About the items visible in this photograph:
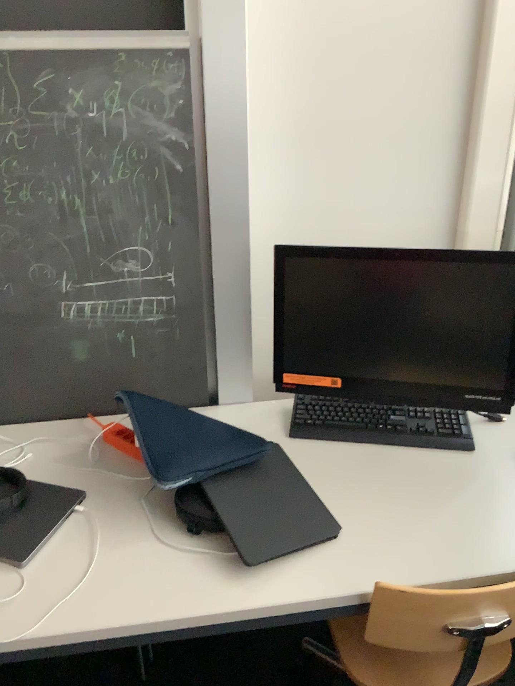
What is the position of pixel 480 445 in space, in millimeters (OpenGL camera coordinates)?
(548, -268, -1405)

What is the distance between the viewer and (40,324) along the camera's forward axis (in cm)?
147

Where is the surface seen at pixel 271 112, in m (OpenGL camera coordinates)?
(0.04, 0.61, -1.57)

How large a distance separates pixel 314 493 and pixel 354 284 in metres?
0.50

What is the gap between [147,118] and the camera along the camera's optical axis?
1312 millimetres

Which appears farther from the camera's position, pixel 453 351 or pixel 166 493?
pixel 453 351

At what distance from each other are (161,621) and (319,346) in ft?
2.43

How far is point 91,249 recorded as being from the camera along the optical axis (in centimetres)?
141

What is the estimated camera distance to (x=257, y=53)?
1507 millimetres

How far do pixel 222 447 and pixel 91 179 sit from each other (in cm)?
69

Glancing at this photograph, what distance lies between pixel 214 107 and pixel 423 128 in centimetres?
67

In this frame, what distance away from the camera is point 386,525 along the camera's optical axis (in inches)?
45.7

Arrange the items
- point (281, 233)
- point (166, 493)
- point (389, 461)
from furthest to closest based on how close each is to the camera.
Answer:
1. point (281, 233)
2. point (389, 461)
3. point (166, 493)

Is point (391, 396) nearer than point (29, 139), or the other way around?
point (29, 139)

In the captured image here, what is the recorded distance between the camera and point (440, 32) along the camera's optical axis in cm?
155

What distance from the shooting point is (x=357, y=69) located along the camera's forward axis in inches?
61.3

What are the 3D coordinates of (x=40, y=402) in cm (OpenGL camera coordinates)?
(-58, -18, -155)

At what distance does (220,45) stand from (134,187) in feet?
1.22

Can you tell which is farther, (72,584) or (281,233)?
(281,233)

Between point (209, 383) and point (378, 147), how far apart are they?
2.72 ft

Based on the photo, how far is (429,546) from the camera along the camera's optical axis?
110cm

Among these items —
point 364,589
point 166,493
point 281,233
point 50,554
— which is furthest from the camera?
point 281,233

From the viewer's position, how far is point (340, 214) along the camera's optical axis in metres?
1.72
